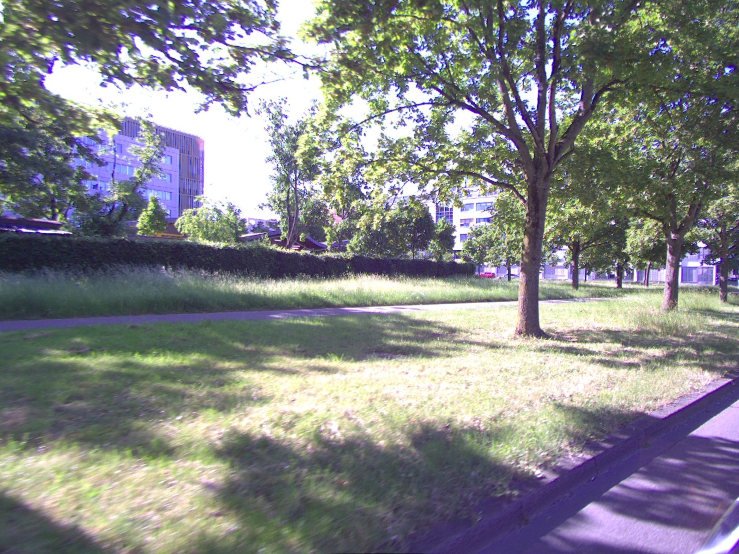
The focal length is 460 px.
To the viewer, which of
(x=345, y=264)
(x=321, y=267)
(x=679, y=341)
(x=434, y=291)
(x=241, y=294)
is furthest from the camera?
(x=345, y=264)

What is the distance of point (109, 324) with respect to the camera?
9225mm

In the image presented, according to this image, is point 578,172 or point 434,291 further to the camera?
point 434,291

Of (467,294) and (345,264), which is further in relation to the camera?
(345,264)

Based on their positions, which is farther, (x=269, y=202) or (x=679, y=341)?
(x=269, y=202)

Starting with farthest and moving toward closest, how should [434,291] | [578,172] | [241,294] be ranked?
[434,291] > [241,294] > [578,172]

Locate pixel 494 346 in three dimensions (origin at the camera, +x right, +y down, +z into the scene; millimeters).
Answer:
(2359, 1254, 8584)

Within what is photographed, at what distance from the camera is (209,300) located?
45.1 feet

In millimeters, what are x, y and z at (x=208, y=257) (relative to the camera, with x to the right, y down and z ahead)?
(-9214, -1071, 26700)

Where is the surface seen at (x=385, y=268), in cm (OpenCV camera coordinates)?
(154, -77, 4212)

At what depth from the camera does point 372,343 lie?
858cm

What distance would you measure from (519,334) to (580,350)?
1.81m

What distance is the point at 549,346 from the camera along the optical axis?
27.8 ft

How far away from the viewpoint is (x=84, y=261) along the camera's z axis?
70.7 ft

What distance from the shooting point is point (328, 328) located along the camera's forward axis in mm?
10326

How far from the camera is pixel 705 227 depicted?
24829mm

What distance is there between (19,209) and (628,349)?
112 feet

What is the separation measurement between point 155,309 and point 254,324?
403 centimetres

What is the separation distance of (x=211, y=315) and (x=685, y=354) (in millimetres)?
10637

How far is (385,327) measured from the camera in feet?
34.9

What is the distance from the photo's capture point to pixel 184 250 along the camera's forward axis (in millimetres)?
25439

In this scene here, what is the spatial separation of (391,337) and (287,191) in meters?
27.5

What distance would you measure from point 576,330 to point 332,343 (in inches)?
241
